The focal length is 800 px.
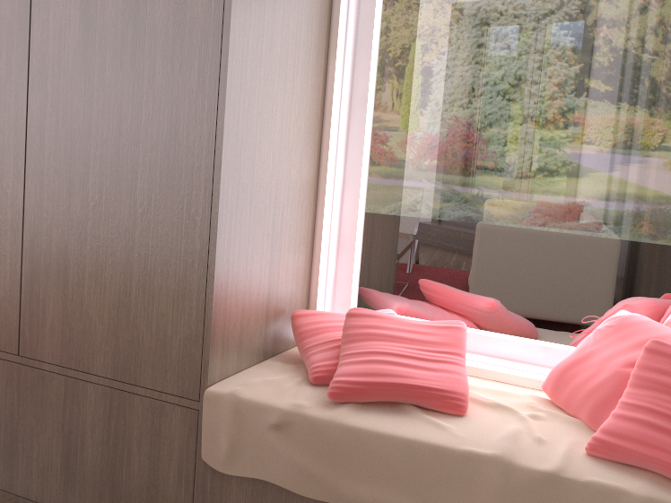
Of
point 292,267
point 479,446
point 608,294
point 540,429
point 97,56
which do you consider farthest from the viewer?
point 292,267

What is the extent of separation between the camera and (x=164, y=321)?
226cm

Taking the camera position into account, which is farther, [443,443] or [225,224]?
[225,224]

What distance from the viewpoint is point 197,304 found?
86.7 inches

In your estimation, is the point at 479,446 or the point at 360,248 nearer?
the point at 479,446

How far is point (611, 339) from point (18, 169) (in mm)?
1819

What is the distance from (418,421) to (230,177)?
82cm

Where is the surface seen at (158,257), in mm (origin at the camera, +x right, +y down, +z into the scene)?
(-499, 17, 2244)

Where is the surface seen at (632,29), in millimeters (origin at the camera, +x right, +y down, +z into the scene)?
(878, -657, 2322)

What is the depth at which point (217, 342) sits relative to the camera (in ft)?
7.33

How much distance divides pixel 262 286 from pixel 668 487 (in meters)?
1.23

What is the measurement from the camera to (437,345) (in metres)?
2.31

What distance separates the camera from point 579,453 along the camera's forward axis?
6.38ft

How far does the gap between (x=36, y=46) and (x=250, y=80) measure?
2.26 feet

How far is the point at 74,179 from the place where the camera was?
2.35m

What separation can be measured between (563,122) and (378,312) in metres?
0.82

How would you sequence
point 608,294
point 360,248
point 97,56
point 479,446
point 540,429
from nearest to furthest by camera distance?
point 479,446 < point 540,429 < point 97,56 < point 608,294 < point 360,248

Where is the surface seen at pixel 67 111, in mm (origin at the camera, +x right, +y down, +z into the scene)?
(-787, -411, 2328)

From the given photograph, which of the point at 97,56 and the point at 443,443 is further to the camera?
the point at 97,56

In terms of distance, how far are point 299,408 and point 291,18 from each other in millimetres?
1138

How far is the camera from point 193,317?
2.22 meters

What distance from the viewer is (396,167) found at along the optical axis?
2678 mm

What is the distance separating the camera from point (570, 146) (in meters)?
2.43
